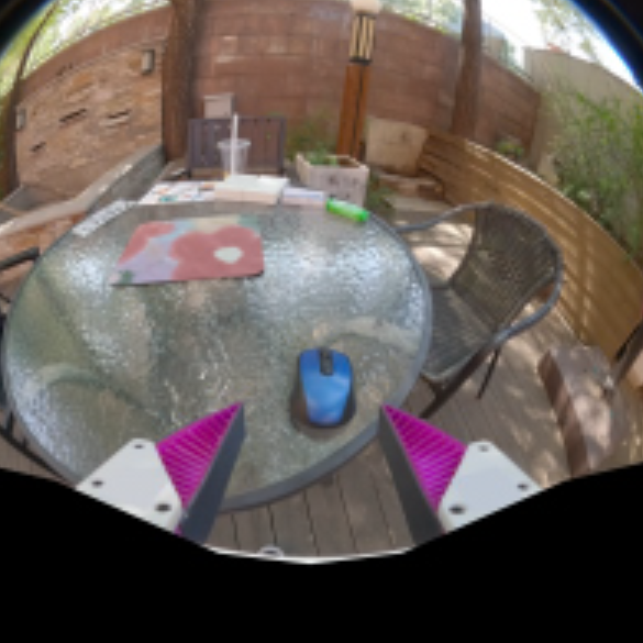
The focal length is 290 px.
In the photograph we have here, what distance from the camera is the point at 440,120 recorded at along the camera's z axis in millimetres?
3054

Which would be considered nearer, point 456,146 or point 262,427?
point 262,427

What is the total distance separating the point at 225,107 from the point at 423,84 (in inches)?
101.28

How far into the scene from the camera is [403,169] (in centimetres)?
334.2

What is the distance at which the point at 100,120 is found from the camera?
1.856 meters

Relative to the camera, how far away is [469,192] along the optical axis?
8.567ft

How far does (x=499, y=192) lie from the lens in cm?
220.6

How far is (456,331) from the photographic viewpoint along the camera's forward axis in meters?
0.908

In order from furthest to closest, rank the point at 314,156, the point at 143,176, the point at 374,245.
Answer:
1. the point at 143,176
2. the point at 314,156
3. the point at 374,245

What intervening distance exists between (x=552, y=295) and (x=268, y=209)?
81.9 centimetres

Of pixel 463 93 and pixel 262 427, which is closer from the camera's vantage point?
pixel 262 427

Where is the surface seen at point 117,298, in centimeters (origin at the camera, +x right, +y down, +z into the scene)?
(-29.3, -2.8, 33.8)

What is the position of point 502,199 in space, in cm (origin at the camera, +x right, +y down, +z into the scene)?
(176.9, -113.4, 218.4)

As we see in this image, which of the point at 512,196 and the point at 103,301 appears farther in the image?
the point at 512,196

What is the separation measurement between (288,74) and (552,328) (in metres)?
3.655

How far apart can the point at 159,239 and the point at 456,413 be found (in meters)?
1.246

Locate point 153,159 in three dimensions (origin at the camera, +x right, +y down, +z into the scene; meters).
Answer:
(-1.704, -1.617, 2.212)

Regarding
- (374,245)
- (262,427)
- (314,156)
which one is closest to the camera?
(262,427)

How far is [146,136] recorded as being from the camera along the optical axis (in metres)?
2.281

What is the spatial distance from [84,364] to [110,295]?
0.128m

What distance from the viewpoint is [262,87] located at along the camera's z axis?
2430mm

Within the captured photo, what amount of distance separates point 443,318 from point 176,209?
88.1 cm

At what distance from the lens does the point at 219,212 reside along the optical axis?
1.790ft
